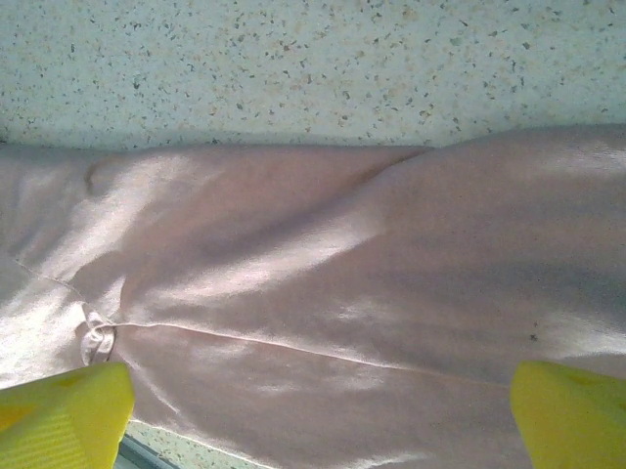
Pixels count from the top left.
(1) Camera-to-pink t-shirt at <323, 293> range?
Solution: 21.2 cm
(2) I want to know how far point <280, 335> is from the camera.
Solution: 23.0 cm
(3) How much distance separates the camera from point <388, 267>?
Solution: 19.3 cm
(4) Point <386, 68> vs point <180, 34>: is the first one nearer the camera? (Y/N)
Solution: Y
